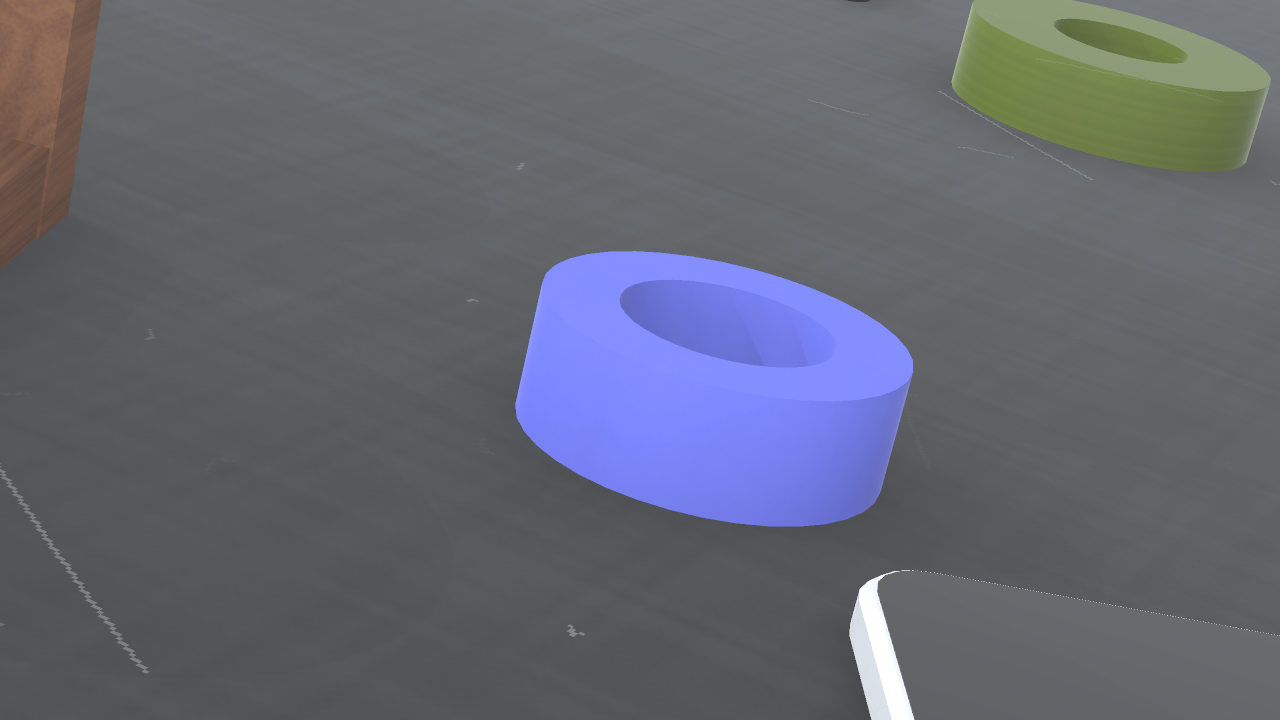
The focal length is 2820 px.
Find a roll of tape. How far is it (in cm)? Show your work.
Location: (1109, 94)
Edge pixels: (962, 43), (1257, 123)
Size in pixels = sqrt((1257 - 962)**2 + (123 - 43)**2) = 306 px
True size ~ 6.9 cm
Distance from the camera = focal length * true size / size in pixels = 2820 * 6.9 / 306 = 63.6 cm
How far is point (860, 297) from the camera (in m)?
0.491
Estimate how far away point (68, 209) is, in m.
0.442
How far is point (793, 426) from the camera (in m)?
0.382
